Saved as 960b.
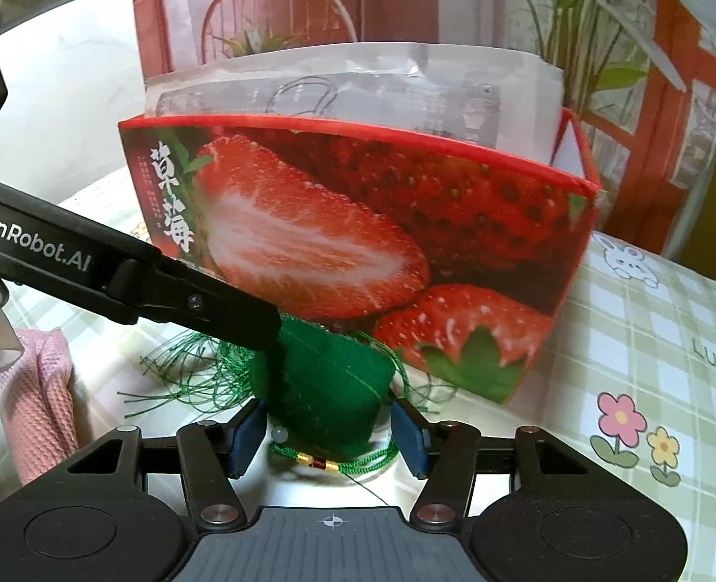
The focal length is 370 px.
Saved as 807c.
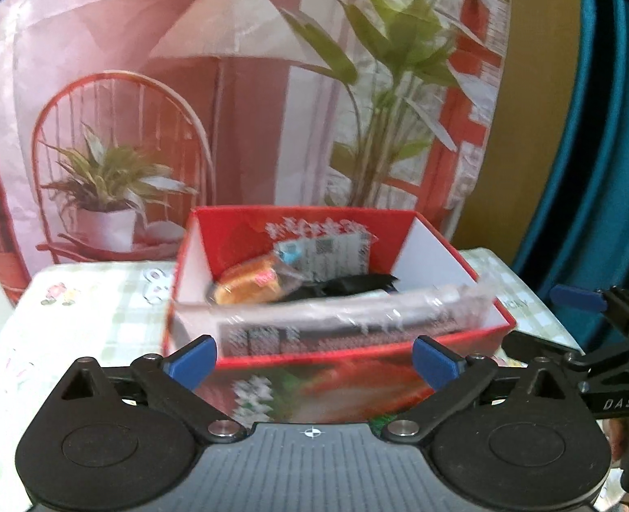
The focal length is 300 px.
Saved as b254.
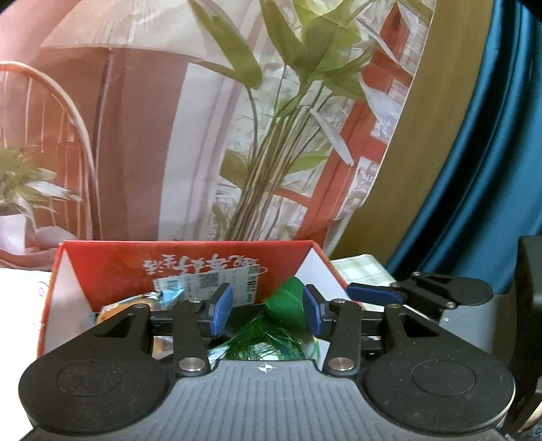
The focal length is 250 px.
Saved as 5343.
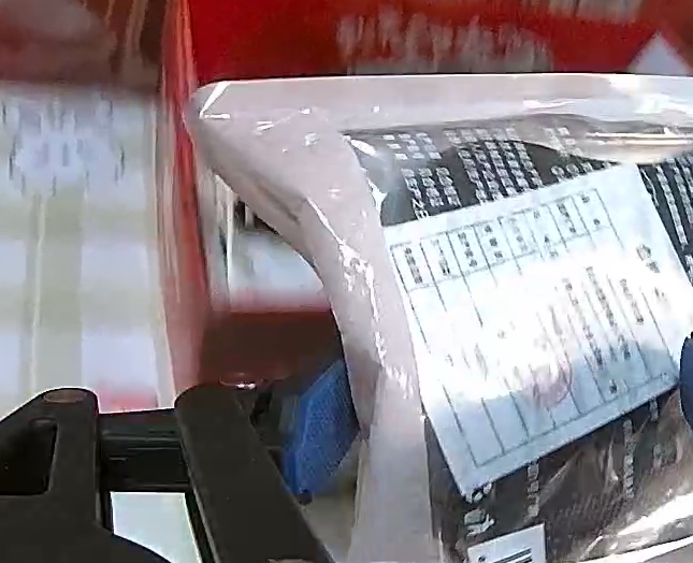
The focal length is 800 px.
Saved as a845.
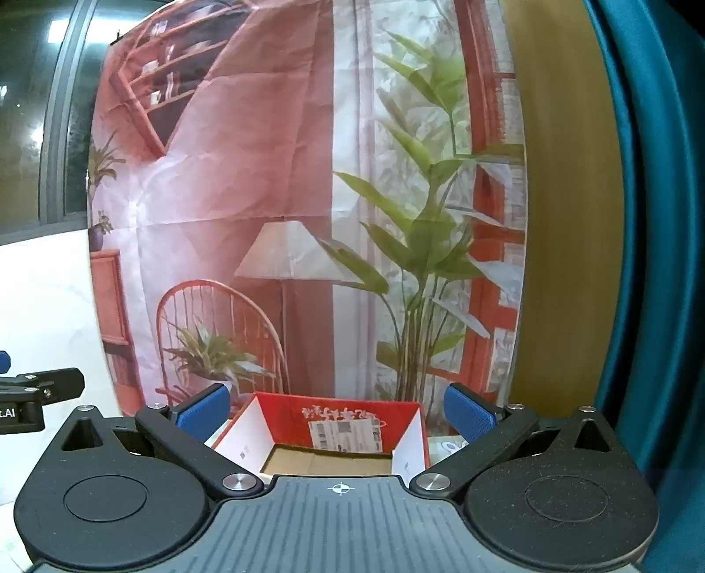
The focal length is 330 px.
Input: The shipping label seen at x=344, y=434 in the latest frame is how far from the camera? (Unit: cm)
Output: 57.9 cm
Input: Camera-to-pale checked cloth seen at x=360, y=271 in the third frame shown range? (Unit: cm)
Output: 54.0 cm
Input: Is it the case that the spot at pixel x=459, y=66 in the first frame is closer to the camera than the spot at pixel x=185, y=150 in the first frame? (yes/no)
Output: Yes
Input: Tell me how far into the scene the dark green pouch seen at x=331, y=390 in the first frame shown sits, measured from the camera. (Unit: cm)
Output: 14.9 cm
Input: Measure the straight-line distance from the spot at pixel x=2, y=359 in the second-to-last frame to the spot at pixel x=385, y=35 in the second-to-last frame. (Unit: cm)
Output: 26.9 cm
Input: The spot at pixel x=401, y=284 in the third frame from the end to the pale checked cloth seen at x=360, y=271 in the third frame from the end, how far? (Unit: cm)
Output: 35.4 cm
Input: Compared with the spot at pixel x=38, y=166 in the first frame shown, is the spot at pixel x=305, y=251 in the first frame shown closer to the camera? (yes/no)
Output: Yes
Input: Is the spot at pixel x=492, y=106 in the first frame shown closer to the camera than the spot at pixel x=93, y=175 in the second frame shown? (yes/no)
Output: Yes
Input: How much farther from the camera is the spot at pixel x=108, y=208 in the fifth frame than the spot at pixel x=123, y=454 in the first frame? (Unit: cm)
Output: 73.9 cm
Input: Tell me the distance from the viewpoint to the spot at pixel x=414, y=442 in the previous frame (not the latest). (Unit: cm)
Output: 12.9 cm
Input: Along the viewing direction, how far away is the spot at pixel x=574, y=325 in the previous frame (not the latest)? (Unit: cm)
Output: 13.9 cm
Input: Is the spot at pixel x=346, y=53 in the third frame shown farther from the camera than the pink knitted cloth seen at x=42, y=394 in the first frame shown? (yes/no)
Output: Yes
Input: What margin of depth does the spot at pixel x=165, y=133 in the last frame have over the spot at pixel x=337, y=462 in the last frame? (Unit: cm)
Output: 12.9 cm
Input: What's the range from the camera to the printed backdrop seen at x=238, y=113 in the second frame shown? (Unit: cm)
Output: 43.5 cm
